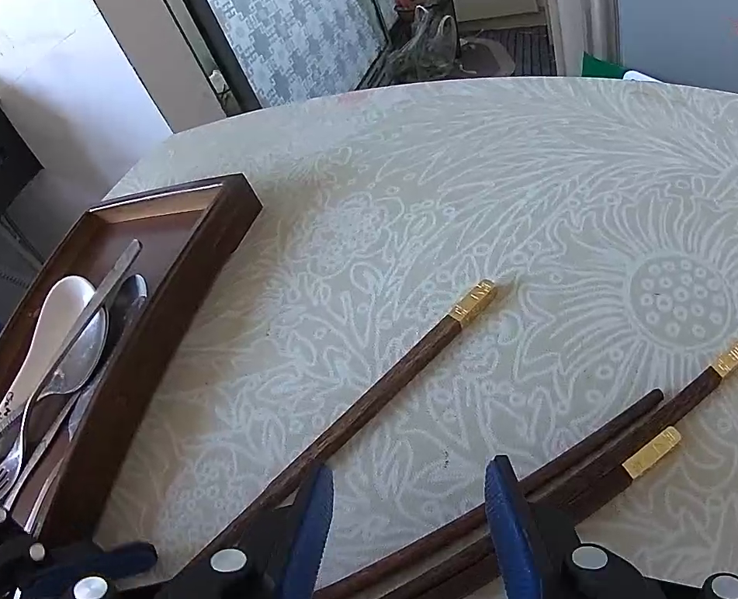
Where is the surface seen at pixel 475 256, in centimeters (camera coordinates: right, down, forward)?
(4.7, -1.9, 20.7)

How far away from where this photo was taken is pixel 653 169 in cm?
20.9

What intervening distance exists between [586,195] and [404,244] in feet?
0.303

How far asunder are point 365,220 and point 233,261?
0.080m

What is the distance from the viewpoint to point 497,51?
163.4 cm

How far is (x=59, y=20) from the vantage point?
0.530 meters

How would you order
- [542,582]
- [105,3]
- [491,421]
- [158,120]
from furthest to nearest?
[158,120], [105,3], [491,421], [542,582]

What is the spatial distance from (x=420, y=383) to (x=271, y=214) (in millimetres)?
158

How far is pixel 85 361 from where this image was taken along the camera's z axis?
0.223m

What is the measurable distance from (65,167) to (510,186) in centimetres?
94.0

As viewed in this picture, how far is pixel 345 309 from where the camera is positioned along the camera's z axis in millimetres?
212

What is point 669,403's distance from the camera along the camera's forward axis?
0.131 m

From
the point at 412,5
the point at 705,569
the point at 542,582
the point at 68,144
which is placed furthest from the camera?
the point at 412,5

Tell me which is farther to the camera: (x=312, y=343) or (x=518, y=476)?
(x=312, y=343)

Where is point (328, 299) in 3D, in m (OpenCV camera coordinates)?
(-0.019, 0.000, 0.220)

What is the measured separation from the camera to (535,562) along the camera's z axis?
75mm

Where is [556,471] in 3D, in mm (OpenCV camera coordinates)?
(58, 53, 133)

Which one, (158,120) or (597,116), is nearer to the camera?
(597,116)

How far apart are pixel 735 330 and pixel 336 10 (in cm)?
145.9

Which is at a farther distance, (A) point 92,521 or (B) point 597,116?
(B) point 597,116

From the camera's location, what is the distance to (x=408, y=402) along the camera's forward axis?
0.564 ft

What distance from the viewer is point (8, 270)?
0.938 metres
